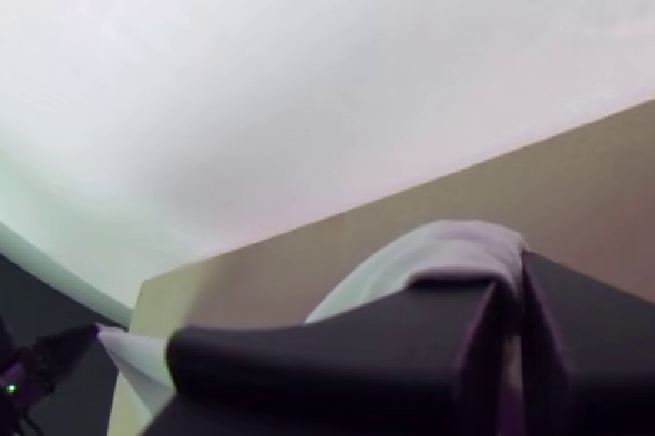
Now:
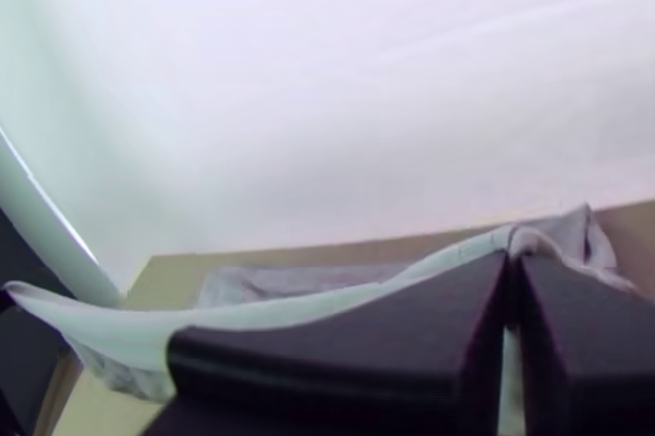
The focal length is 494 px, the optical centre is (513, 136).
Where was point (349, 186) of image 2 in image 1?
[266, 146]
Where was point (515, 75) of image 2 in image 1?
out of view
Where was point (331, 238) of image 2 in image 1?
[286, 218]
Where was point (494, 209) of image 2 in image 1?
[490, 124]
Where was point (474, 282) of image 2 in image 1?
on the gripper
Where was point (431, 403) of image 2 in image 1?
on the gripper
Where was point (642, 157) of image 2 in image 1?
out of view
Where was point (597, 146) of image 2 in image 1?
out of view
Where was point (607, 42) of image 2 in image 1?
out of view
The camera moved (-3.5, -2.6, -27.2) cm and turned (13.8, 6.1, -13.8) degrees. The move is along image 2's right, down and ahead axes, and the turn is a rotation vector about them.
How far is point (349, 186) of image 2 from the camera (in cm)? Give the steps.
Same point in image 1: (266, 146)
Lens distortion: too large to triangulate
Depth ≈ 61.1 cm
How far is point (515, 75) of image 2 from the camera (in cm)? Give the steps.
Same point in image 1: out of view, so can't triangulate
Depth ≈ 49.7 cm
